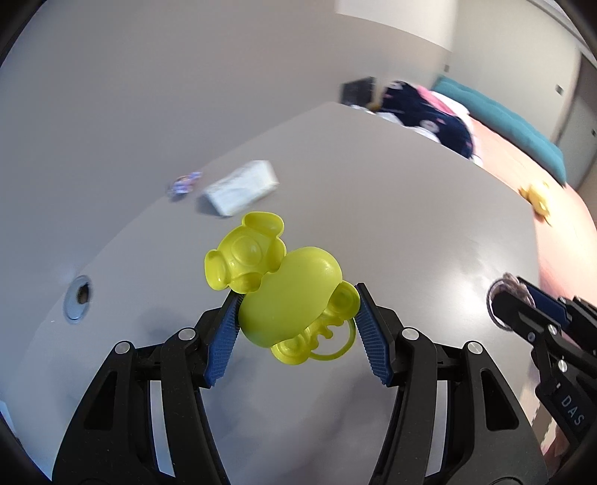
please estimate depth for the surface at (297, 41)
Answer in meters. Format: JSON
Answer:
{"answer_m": 0.278}
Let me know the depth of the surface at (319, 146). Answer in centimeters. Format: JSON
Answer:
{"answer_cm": 33.0}
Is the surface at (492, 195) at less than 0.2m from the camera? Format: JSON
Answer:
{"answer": false}
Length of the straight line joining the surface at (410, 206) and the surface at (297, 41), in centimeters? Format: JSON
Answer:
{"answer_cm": 32.1}
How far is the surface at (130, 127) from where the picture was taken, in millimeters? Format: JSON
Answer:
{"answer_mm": 182}
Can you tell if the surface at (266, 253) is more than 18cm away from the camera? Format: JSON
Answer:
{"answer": false}
